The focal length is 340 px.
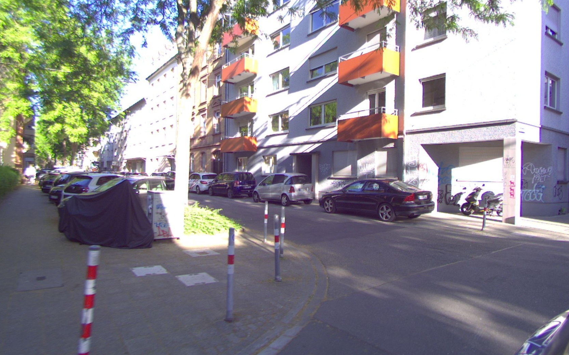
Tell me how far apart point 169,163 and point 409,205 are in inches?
1389

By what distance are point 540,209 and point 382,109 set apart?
807 centimetres

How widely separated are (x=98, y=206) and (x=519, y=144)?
12876 millimetres

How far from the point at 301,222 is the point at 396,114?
7.13 m

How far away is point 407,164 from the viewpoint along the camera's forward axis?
15185mm

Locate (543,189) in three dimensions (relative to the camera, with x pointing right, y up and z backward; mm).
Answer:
(10219, -473, -14145)

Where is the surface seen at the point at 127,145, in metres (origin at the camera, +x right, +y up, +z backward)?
(-27.52, 5.35, -57.79)

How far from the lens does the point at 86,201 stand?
6.89 m

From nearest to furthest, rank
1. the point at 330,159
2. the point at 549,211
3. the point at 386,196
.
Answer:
the point at 386,196 → the point at 549,211 → the point at 330,159

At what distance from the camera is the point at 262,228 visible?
34.4ft

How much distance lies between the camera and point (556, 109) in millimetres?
14035

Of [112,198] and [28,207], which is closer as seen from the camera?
[112,198]

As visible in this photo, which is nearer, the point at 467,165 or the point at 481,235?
the point at 481,235

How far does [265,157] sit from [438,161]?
12.5 m

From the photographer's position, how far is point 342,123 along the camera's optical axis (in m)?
16.6

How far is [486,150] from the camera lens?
1451cm

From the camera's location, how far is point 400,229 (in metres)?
10.2

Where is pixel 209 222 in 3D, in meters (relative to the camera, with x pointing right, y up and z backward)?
(-2.04, -1.17, -9.17)

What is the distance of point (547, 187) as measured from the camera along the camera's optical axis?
14118 mm

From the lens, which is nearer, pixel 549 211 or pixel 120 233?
pixel 120 233

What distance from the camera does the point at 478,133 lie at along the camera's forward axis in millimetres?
12946

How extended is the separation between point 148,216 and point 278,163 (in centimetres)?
1548

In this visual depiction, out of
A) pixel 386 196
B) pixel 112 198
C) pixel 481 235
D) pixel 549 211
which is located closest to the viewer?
pixel 112 198
